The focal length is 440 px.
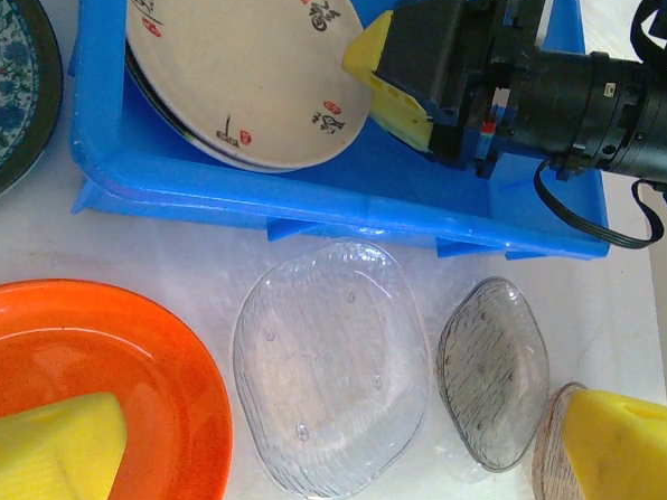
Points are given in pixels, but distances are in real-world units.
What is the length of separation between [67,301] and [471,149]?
0.211 m

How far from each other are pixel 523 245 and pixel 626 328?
1.438 feet

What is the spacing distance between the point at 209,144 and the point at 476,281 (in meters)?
0.264

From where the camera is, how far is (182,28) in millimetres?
228

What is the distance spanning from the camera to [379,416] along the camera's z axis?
297mm

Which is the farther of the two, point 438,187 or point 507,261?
point 507,261

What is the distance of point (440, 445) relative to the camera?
329 mm

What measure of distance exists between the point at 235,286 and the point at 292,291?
37 millimetres

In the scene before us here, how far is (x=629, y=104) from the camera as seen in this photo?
20.5 cm

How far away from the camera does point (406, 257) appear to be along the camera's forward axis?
336 millimetres

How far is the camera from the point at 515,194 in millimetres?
390

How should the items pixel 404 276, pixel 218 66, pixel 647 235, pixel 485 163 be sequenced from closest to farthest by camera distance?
pixel 218 66 < pixel 485 163 < pixel 404 276 < pixel 647 235

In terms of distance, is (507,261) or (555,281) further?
(555,281)

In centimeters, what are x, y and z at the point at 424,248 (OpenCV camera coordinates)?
(7.2, -0.1, 35.0)

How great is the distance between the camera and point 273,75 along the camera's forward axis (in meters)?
0.263

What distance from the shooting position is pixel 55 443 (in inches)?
2.91

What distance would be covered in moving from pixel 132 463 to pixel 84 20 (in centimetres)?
17.9

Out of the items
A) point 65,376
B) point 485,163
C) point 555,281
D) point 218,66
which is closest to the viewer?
point 65,376

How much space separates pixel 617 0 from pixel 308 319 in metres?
0.564

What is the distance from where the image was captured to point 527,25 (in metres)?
0.203

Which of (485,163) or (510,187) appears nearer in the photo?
(485,163)

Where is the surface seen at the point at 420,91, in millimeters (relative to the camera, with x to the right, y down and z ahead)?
(43, -78, 217)

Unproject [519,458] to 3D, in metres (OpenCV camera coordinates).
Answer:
(0.163, 0.181, 0.379)
